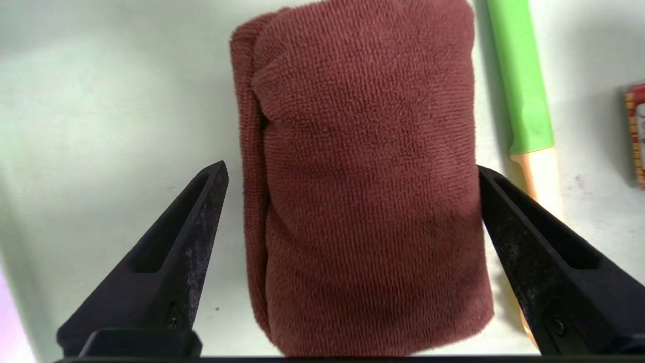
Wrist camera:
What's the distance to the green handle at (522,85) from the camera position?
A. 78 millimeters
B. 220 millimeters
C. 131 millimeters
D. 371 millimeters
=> C.
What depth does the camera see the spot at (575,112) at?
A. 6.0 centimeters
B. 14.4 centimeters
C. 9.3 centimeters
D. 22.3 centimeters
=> B.
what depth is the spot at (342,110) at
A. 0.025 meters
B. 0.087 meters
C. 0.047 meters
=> B.
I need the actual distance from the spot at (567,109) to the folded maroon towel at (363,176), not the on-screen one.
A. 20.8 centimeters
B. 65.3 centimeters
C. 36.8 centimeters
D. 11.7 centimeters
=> D.
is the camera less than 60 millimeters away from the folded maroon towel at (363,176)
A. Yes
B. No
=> B.
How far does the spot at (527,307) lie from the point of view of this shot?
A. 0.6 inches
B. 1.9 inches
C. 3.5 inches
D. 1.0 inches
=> C.
